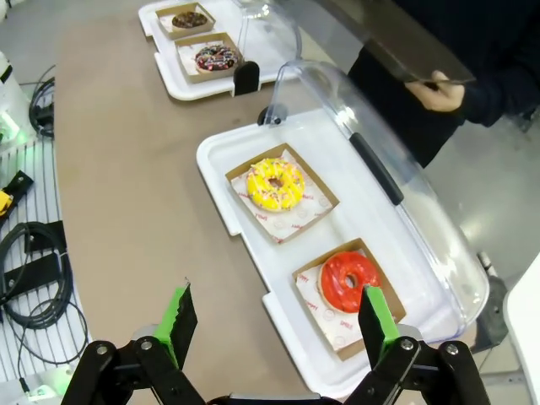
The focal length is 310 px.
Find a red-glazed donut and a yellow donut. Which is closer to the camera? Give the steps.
Red-glazed donut: at (353, 266), depth: about 43.5 cm
Yellow donut: at (276, 186), depth: about 48.9 cm
Depths: 43.5 < 48.9
Closer to the camera: red-glazed donut
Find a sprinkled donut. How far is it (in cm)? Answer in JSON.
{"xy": [213, 58], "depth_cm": 58.4}
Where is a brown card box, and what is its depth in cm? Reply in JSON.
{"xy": [357, 245], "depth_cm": 46.0}
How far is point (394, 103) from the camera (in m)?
0.68
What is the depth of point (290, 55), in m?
0.67
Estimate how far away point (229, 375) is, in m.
0.38
